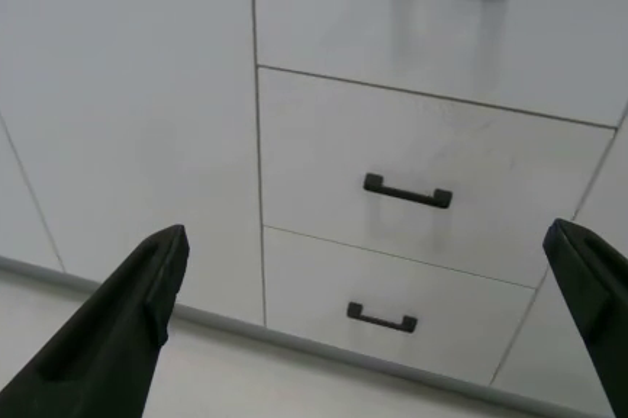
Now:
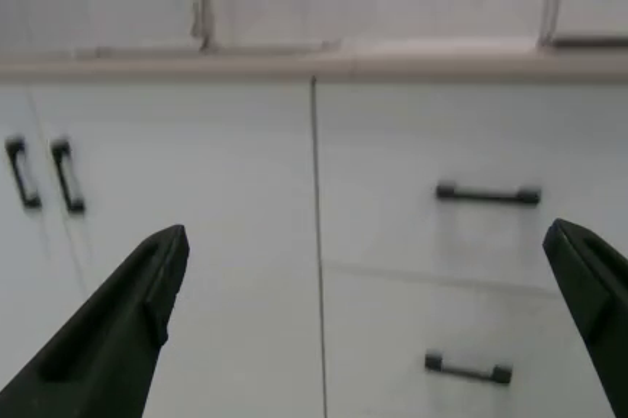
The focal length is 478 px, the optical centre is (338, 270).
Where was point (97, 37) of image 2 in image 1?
out of view
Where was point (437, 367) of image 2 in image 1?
[378, 184]
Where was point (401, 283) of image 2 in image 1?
[344, 86]
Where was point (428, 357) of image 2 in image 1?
[370, 174]
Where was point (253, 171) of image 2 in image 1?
out of view
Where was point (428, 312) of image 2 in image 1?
[372, 122]
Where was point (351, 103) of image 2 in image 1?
out of view
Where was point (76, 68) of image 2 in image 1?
out of view
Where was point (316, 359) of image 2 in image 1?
[254, 173]
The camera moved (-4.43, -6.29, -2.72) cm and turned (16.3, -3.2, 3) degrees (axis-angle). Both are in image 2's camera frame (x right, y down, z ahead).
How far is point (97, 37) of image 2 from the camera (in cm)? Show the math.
In image 1: out of view, so can't triangulate
Depth ≈ 117.6 cm
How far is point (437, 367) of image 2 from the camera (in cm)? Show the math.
In image 1: (378, 184)
Lens distortion: small
Corrected for the turn = (378, 184) rotated by (-16.3, 3.2, -3) degrees = (404, 318)
Disparity in y = 318 − 367 = -49 px
Pixels from centre = 318 − 270 = 48 px
Depth = (focal length × move down − pixels from centre × move ahead) / disparity = (478 × (-6.29) − 48 × (-2.72)) / (-49) = (-3006.62 − (-130.56)) / (-49) = -2876.06 / (-49) = 58.7 cm
